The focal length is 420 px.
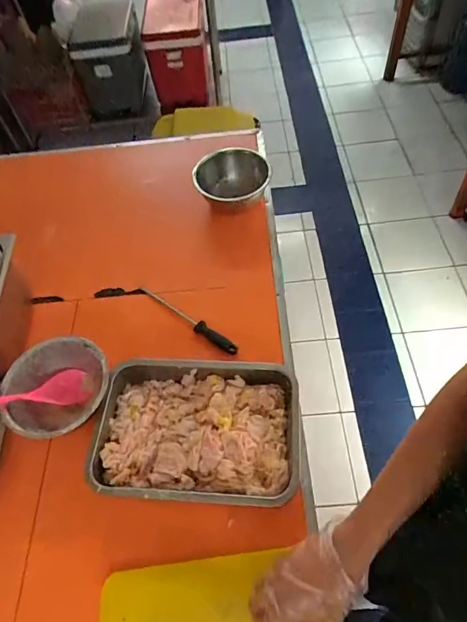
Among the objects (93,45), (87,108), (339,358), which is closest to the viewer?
(339,358)

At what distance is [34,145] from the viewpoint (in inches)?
98.38

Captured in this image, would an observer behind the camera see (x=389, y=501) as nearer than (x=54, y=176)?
Yes

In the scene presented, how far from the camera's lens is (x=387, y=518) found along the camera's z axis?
0.473 m

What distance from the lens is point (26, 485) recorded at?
0.797 metres

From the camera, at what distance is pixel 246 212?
1010mm

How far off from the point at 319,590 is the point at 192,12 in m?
2.632

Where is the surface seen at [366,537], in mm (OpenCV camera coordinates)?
(153, 259, 477)

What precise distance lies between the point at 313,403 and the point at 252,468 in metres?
0.962

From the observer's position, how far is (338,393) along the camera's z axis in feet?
5.036

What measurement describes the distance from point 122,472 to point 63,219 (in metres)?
0.809

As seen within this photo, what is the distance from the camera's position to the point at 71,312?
0.812 metres

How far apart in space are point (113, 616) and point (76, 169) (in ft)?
3.156

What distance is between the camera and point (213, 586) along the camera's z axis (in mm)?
559

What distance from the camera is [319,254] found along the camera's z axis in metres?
1.695

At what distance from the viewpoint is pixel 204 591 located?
0.556 m

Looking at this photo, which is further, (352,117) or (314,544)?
(352,117)

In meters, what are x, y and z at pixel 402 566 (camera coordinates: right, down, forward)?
(0.187, 0.282, 0.459)

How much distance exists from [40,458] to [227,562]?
1.419 feet

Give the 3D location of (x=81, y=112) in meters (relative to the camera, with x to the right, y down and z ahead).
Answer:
(-0.825, -1.075, 2.259)

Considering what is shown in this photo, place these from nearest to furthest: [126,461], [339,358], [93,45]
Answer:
[126,461] → [339,358] → [93,45]

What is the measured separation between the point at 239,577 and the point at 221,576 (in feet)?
0.083

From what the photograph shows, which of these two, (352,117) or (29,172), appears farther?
(352,117)
